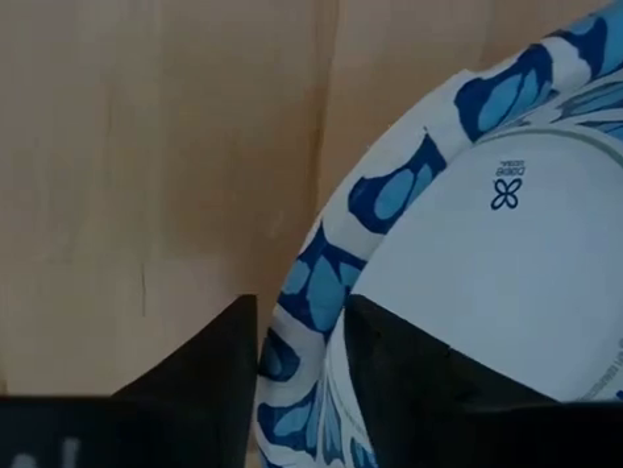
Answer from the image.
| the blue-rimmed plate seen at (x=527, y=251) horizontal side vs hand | right |
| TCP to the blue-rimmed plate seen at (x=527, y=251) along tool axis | 47 mm |
